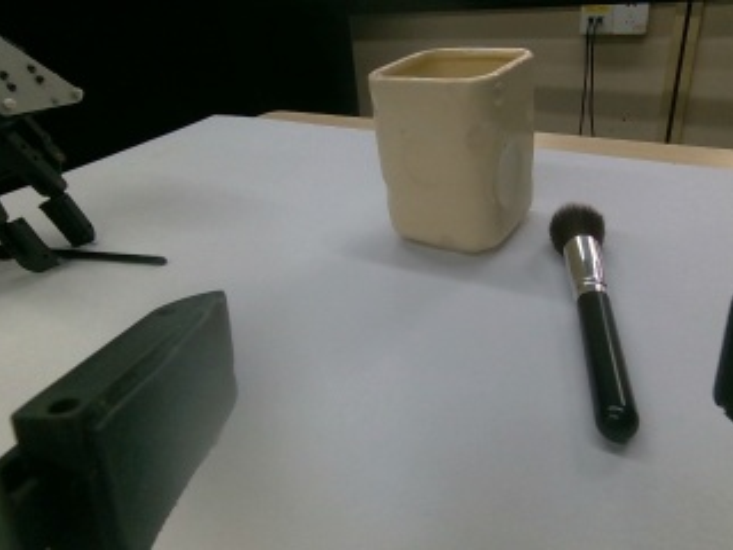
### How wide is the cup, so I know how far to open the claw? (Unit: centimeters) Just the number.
9.5

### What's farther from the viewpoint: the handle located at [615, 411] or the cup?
cup

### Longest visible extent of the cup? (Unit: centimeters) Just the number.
13.3

